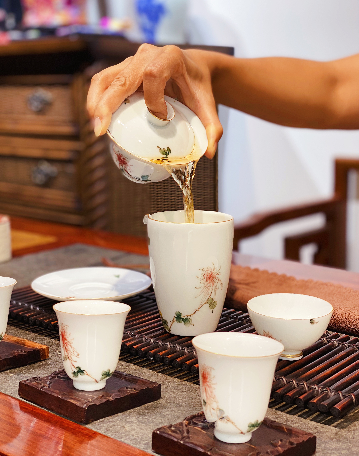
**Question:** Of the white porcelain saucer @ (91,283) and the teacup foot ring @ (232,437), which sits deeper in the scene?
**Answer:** The white porcelain saucer

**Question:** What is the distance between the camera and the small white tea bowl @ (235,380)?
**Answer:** Roughly 59.5 cm

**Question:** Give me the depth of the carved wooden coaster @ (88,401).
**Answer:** Roughly 65.8 cm

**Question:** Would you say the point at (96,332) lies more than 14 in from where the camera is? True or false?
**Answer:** True

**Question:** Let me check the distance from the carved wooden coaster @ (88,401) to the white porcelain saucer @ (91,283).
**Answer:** Roughly 29.8 cm

